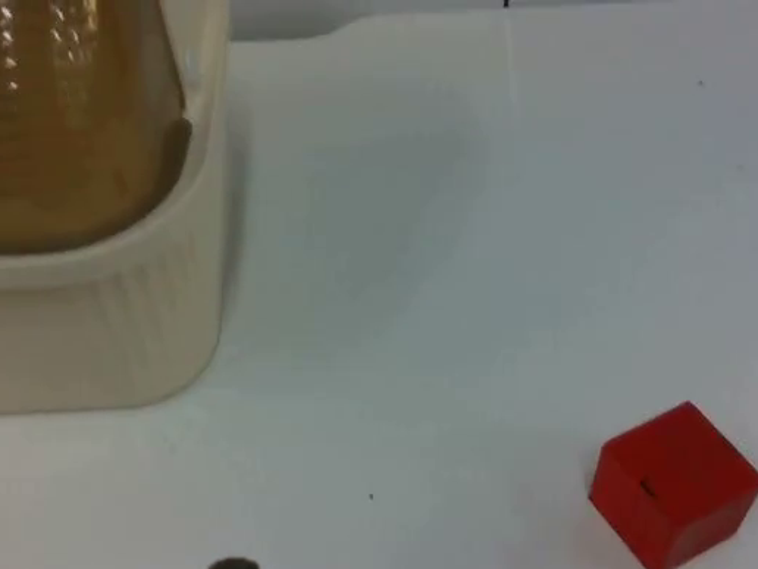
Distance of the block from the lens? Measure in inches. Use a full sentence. From the look of it, the block is 15.5 inches from the camera.
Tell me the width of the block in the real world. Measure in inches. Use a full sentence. The block has a width of 2.6 inches.
